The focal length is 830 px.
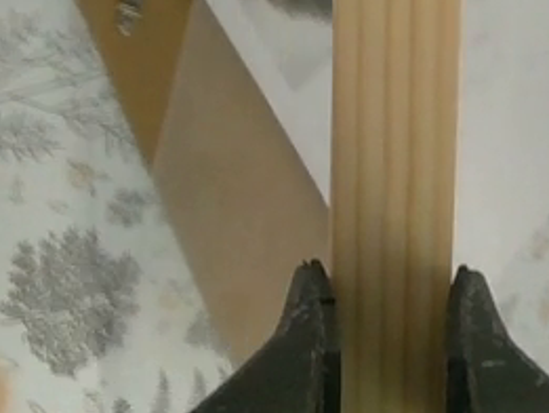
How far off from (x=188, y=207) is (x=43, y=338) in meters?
0.083

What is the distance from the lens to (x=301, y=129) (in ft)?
1.360

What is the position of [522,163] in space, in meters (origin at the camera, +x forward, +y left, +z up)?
(0.522, -0.162, 0.028)

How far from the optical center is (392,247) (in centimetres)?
13.2

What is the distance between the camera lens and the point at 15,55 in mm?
340

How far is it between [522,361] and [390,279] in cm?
3.8

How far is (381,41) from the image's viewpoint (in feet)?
0.412

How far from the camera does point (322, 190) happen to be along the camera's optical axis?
1.401 feet

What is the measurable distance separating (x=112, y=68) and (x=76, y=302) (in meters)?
0.100

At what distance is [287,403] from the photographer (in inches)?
3.52

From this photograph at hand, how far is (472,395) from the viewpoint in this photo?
0.087 meters

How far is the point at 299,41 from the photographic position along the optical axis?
0.409 m

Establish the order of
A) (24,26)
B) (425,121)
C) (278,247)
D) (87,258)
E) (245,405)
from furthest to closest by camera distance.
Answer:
(278,247)
(87,258)
(24,26)
(425,121)
(245,405)

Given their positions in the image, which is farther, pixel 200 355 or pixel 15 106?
pixel 200 355

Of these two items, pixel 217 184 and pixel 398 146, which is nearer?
pixel 398 146

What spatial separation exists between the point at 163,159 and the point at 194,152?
0.015 m

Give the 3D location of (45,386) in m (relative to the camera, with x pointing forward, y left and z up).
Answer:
(0.368, 0.094, -0.075)

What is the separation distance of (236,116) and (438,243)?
273 mm

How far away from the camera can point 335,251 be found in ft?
0.436

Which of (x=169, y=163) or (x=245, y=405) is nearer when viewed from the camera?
(x=245, y=405)

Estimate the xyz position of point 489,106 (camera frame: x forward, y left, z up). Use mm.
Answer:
(495, -132, 62)

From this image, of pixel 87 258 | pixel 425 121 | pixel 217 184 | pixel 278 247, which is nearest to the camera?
pixel 425 121

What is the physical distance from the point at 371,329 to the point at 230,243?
275 mm
